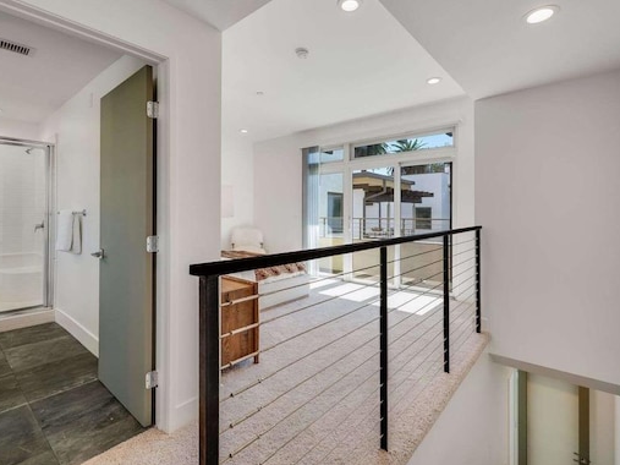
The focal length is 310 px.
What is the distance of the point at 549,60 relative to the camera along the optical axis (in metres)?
2.27

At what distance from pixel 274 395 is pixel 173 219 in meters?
1.29

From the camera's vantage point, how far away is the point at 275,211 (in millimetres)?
5951

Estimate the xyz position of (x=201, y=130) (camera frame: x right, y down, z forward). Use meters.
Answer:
(-0.63, -0.60, 1.83)

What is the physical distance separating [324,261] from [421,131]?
9.07 feet

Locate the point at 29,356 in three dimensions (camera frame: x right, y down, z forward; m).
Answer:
(-2.38, 1.05, 2.76)

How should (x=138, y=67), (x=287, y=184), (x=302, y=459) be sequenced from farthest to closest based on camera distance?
(x=287, y=184), (x=138, y=67), (x=302, y=459)

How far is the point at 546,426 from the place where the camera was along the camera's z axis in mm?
4562

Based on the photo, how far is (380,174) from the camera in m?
4.85

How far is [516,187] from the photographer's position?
287cm

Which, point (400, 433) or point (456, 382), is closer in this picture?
point (400, 433)

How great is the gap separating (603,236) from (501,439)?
2516mm

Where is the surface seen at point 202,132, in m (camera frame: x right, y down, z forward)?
(-0.63, -0.59, 1.83)

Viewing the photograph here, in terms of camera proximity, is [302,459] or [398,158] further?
[398,158]

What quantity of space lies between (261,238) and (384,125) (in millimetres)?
3021

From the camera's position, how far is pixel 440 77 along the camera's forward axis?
10.5 ft

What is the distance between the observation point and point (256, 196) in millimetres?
6311

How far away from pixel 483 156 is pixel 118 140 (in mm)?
3109

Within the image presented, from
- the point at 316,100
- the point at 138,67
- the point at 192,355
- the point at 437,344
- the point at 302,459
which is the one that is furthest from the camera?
the point at 316,100

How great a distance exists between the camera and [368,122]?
467 cm

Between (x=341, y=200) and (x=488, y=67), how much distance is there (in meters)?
3.13

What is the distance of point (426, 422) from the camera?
1.78 meters

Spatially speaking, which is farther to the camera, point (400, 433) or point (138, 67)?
point (138, 67)
